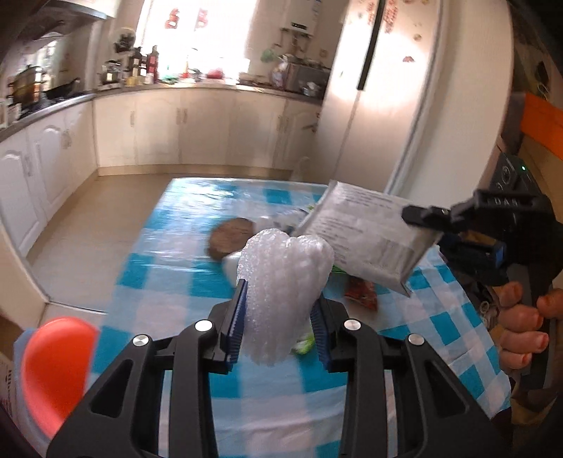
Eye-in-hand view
Estimate the real-world distance between the surface at column 102, row 290 and the surface at column 244, row 91. Report lengths in centimetres.
159cm
what is distance of the surface at column 225, row 105 to the camera
Report lengths in centimetres.
143cm
I want to know how far the surface at column 300, row 173 is from the surface at column 366, row 180. Report lengths in centimetres.
79cm
How far are the surface at column 184, row 268 and the surface at column 225, row 105 from each other in centimetres?
158cm
